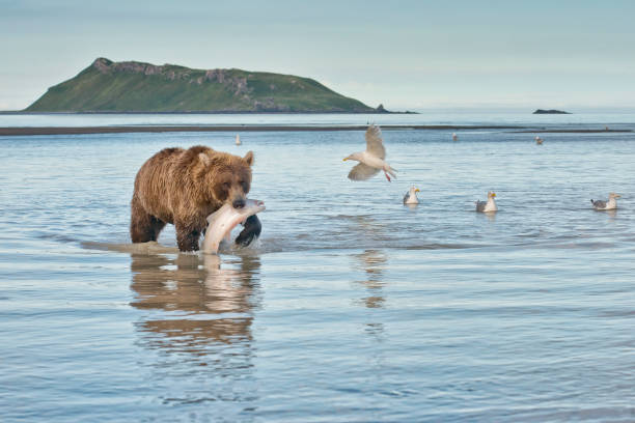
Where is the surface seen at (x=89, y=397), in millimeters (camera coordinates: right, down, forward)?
(-1507, 1232, 5691)

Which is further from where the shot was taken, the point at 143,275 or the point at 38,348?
the point at 143,275

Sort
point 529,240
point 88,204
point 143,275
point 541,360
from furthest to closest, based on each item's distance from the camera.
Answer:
point 88,204 → point 529,240 → point 143,275 → point 541,360

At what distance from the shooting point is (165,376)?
6.11 m

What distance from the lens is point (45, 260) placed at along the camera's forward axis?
12.4m

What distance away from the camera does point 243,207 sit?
11.3 meters

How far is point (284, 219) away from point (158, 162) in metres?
6.04

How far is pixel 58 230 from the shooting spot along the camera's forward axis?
16.3 meters

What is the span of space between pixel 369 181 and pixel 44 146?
38.9 meters

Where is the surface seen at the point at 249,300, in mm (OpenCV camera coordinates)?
(-728, 951, 9219)

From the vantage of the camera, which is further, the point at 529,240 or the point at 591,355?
the point at 529,240

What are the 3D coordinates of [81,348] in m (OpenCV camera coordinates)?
(-1.93, 1.12, 7.03)

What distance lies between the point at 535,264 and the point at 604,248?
2.30 meters

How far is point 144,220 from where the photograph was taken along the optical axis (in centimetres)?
1321

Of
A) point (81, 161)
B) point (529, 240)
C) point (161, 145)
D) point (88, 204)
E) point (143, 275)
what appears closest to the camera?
point (143, 275)

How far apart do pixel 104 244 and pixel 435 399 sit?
997cm

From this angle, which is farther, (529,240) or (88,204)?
(88,204)

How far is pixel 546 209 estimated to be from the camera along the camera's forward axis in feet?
64.6

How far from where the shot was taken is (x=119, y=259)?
1260 centimetres

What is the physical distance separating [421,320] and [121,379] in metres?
3.08

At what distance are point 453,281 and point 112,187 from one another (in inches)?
762

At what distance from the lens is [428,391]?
575 centimetres

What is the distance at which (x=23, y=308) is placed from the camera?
8.85m
